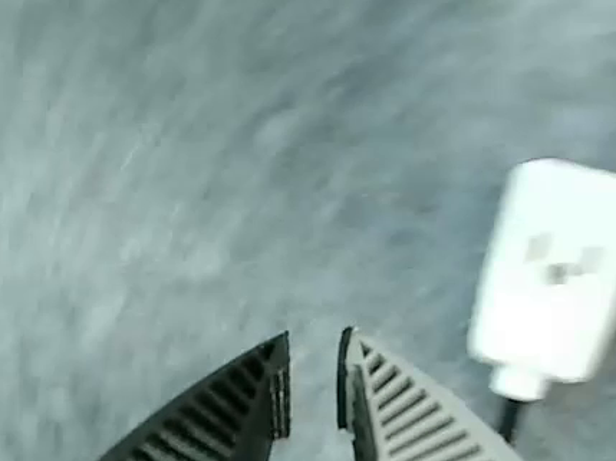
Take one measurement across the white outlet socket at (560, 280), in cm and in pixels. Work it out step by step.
Actual size ~ 5.7 cm
Opposite edges: (526, 402), (592, 169)
Size in pixels = sqrt((592 - 526)**2 + (402 - 169)**2) = 242 px
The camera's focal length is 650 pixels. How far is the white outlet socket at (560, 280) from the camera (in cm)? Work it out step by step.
Depth = focal length * actual size / size in pixels = 650 * 5.7 / 242 = 15.3 cm
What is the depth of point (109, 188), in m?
0.19
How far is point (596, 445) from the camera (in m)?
0.17
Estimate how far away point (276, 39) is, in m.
0.18
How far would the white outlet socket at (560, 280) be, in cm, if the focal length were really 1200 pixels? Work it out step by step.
Depth = focal length * actual size / size in pixels = 1200 * 5.7 / 242 = 28.3 cm
